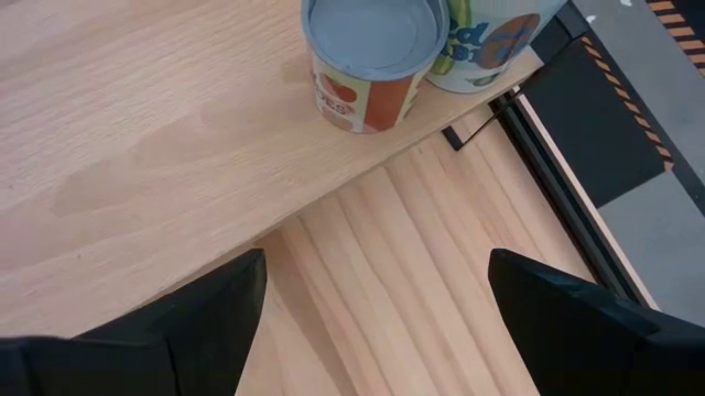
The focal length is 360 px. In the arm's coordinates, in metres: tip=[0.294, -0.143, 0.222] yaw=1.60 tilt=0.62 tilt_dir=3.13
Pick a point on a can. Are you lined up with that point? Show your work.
Can: at (369, 66)
Where the gripper would land, going straight down: (352, 284)
Gap right in the image ≈ 0.000 m
Gap up in the image ≈ 0.088 m
Image right, in the arm's axes = (cos(yaw), sin(yaw)) = (cos(1.60), sin(1.60)) = (-0.029, 1.000)
Image up, in the arm's axes = (-sin(yaw), cos(yaw)) = (-1.000, -0.029)
Move = gap right × image right + gap up × image up = 0.000 × (-0.029, 1.000) + 0.088 × (-1.000, -0.029) = (-0.088, -0.003) m
New position = tip + move = (0.294, -0.143) + (-0.088, -0.003) = (0.206, -0.146) m
Length of the move = √((-0.088)² + (-0.003)²) = 0.088 m
Lined up (within 0.02 m)? 0.088 ≥ 0.02, so no
